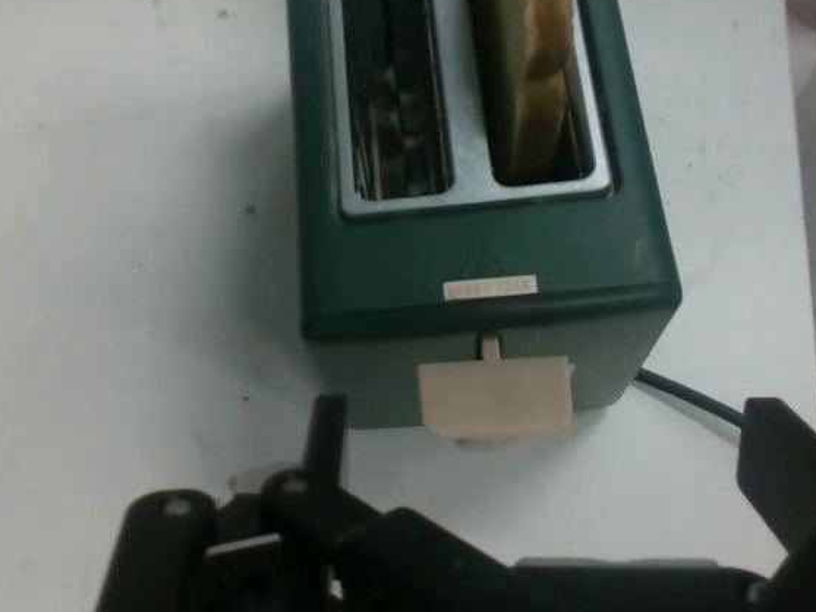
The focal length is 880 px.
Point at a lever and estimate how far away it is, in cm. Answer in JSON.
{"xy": [495, 397], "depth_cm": 31.1}
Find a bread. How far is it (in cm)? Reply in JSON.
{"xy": [535, 19], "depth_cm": 28.0}
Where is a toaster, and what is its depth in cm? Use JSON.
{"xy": [485, 254], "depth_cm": 29.7}
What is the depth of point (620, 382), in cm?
38.5
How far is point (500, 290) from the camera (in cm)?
29.3
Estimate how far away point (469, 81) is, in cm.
32.5
